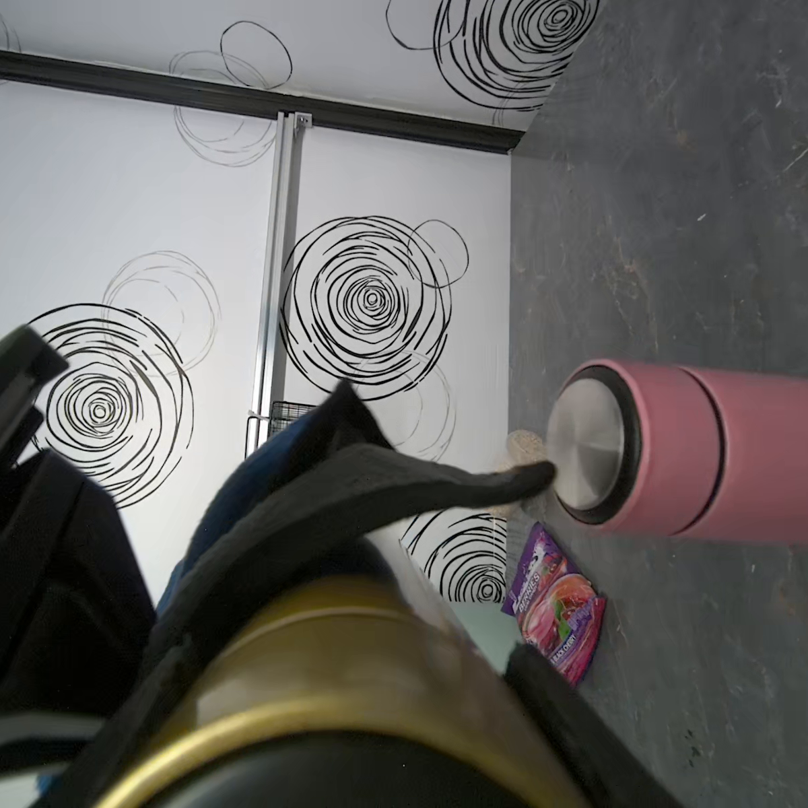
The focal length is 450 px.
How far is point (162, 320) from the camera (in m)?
0.77
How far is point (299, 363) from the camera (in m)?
0.78
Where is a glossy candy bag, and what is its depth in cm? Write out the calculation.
Location: (553, 601)
Opposite edges: (521, 633), (586, 578)
Span in the image = sqrt((586 - 521)**2 + (633 - 578)**2) = 85 px
Real span ~ 10.5 cm
Distance = focal length * real span / span in the image = 450 * 10.5 / 85 = 55.6 cm
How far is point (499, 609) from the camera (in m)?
0.64
